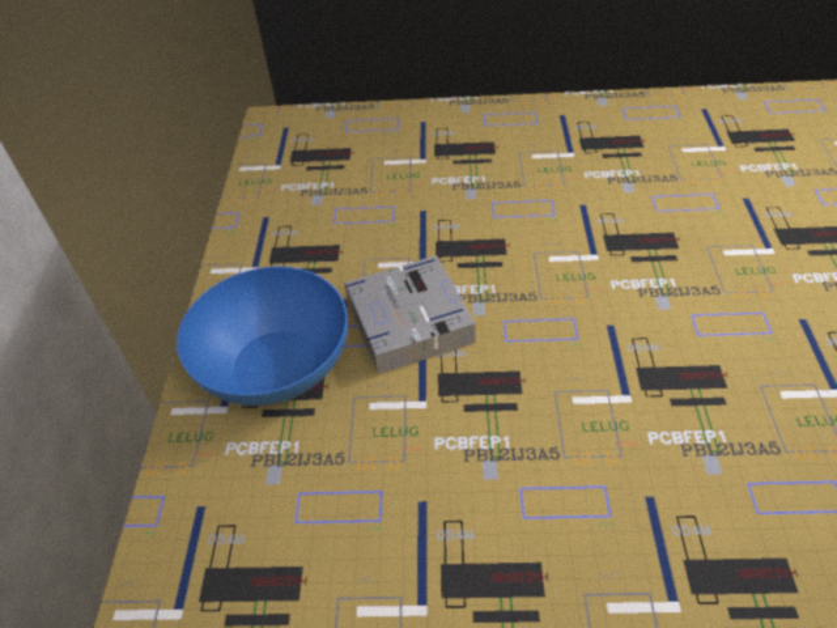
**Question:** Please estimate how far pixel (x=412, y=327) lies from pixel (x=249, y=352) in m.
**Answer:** 0.136

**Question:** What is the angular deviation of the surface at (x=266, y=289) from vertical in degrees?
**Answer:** 28

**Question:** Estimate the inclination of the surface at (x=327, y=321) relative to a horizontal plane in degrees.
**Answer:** 50

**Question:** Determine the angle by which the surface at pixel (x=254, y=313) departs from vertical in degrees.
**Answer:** 45

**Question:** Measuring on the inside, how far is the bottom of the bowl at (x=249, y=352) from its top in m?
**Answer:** 0.045

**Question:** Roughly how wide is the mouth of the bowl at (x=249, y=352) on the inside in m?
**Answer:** 0.125

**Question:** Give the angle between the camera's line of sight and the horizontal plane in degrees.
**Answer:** 48

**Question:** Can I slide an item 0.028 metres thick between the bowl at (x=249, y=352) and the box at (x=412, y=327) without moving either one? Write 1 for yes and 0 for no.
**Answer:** 0

